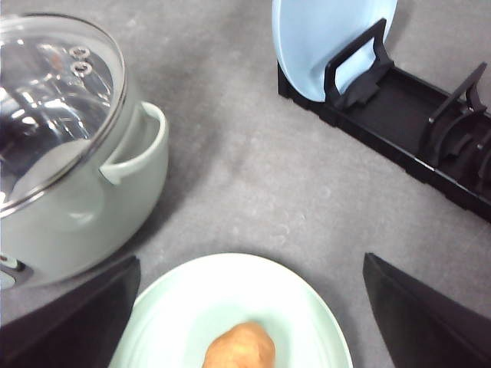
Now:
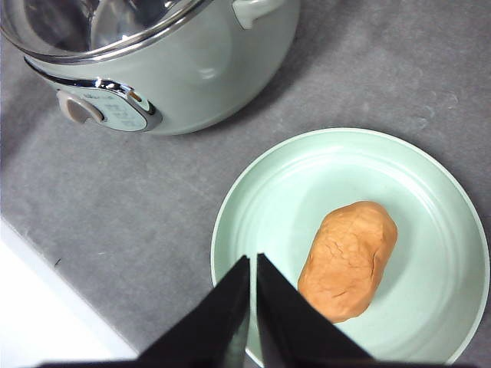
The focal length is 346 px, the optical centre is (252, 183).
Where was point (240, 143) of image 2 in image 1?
hidden
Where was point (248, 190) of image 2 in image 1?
[133, 331]
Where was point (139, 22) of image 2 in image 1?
[9, 173]
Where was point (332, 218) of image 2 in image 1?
[214, 348]
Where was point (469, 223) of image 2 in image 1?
[330, 325]
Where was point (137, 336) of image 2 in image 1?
out of view
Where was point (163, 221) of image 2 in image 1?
out of view
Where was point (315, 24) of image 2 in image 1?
[185, 164]
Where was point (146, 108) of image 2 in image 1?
[13, 265]
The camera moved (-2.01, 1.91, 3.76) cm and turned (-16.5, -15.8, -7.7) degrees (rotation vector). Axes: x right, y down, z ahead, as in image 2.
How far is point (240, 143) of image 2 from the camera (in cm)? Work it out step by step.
Same point in image 1: hidden, so can't triangulate
Depth ≈ 34.1 cm
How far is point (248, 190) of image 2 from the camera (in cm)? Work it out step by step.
Same point in image 1: (133, 331)
Lens distortion: small
Corrected for the turn = (133, 331) rotated by (16.5, 15.8, 7.7) degrees = (228, 209)
Disparity in x = 228 - 248 = -20 px
Pixels from centre = 228 - 252 = -24 px
Depth = (focal length * move right - pixels from centre * move ahead) / disparity = (346 * (-2.01) - (-24) * 3.76) / (-20) = (-695.46 - (-90.24)) / (-20) = -605.22 / (-20) = 30.3 cm
